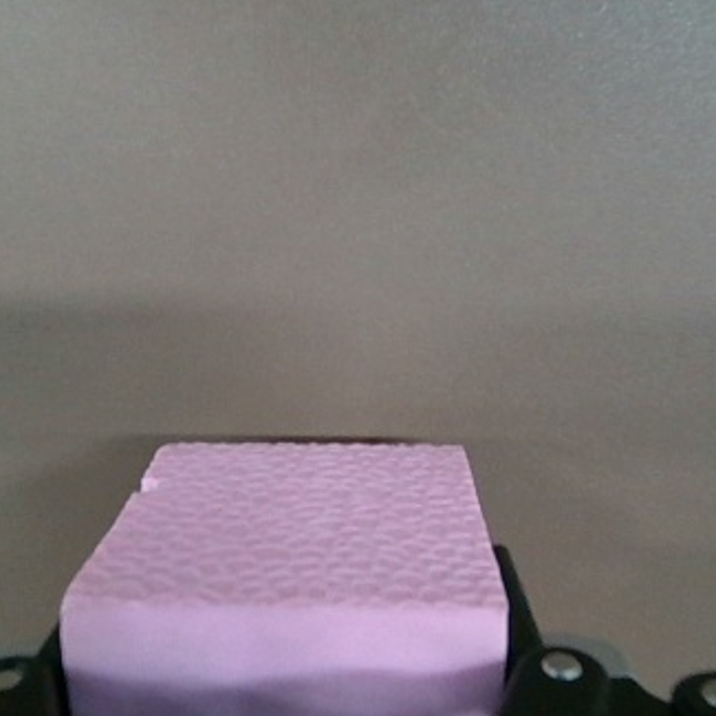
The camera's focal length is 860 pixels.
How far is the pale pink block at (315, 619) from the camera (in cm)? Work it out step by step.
Real size ≈ 5.8 cm
Edge pixels: (62, 619), (505, 619)
Apparent size = 505 - 62 = 443 px
Depth = focal length · real size / apparent size = 860 · 5.8 / 443 = 11.3 cm
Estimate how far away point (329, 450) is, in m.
0.166
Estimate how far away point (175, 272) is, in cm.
18.7
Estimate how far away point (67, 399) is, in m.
0.192
